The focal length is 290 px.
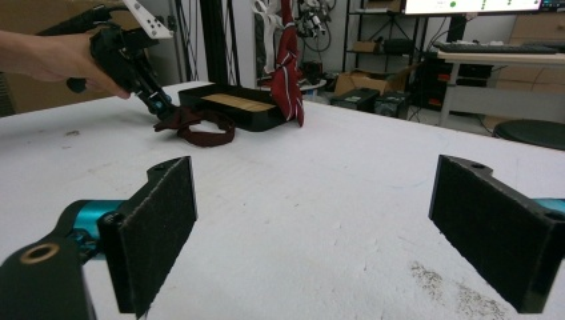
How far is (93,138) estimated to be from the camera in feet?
1.277

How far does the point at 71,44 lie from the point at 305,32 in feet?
9.118

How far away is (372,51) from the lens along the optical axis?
289.0 cm

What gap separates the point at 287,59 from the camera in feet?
1.174

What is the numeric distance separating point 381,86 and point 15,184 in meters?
2.458

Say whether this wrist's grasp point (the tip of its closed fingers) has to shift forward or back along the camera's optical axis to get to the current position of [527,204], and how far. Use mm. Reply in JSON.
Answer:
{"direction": "back", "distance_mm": 45}

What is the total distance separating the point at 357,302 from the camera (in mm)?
162

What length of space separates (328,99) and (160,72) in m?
1.576

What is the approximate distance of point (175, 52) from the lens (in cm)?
210.1

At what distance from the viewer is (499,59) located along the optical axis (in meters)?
1.165

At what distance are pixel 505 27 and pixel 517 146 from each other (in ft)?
8.896

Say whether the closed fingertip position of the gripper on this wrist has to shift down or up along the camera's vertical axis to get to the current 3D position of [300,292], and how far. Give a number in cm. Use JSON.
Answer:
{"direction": "down", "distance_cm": 7.1}

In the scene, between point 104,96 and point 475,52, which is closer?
point 475,52

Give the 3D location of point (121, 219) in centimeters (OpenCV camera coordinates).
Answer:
(-3.4, 1.3, 6.2)

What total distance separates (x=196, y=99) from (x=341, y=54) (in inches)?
125.16

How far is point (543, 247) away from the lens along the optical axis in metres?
0.063

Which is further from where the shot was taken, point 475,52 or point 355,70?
point 355,70

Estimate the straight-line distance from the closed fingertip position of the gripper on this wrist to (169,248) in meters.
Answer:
0.054

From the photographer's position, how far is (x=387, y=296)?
0.164 meters

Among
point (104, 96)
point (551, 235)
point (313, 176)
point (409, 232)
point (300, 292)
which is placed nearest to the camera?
point (551, 235)

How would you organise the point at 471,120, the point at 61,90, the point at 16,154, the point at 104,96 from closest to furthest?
the point at 16,154, the point at 61,90, the point at 104,96, the point at 471,120

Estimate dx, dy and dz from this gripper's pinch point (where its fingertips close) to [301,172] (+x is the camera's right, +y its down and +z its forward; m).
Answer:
(0.011, 0.007, 0.184)

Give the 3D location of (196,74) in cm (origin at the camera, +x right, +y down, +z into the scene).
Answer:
(-44.0, -43.6, 147.8)

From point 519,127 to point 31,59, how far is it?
1369mm

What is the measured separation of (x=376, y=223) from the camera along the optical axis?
0.223m

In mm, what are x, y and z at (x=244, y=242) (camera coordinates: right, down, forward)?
(-27, 59, 206)

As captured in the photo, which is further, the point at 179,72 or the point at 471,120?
the point at 471,120
